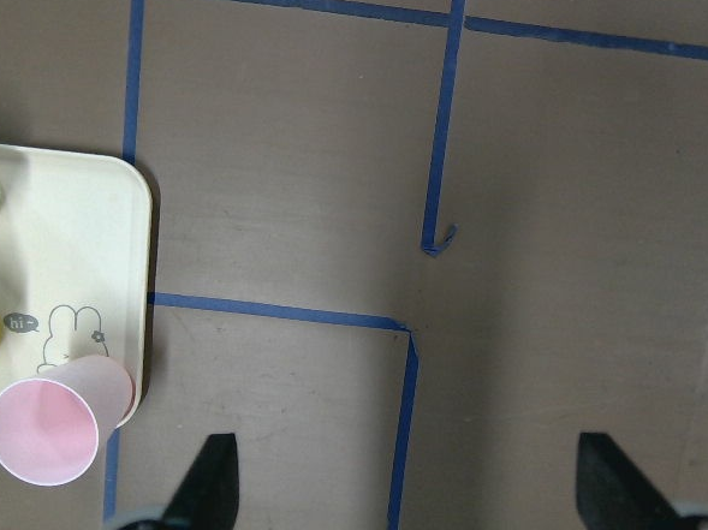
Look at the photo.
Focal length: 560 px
The approach-axis offset between the TCP and the pink cup is 25.9 centimetres.
Lining my fingers up with the pink cup takes a sideways move of 26.3 centimetres to the left.
